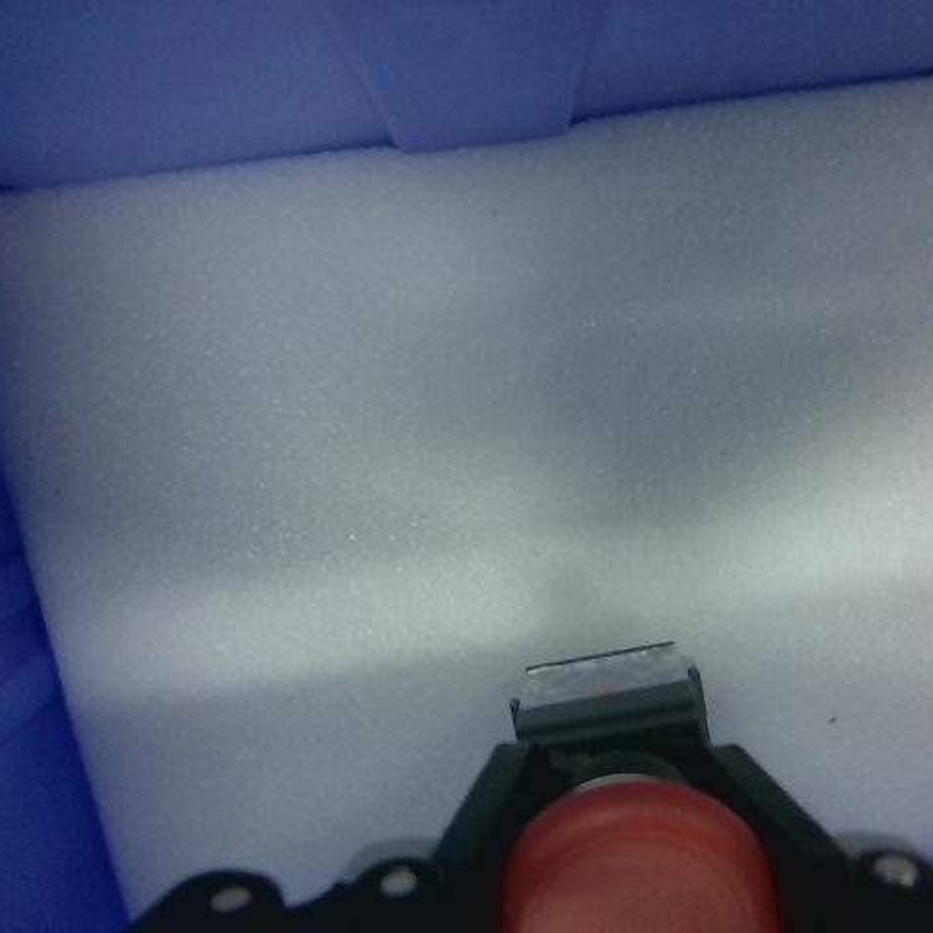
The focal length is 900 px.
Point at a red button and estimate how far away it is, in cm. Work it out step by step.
Pixel: (638, 856)
Endpoints: (510, 857), (764, 857)
Size in pixels = 764 - 510 = 254 px
Actual size: about 3.2 cm
Depth = focal length * actual size / size in pixels = 900 * 3.2 / 254 = 11.3 cm
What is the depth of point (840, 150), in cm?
17.9
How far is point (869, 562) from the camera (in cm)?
19.6
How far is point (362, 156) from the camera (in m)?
0.18
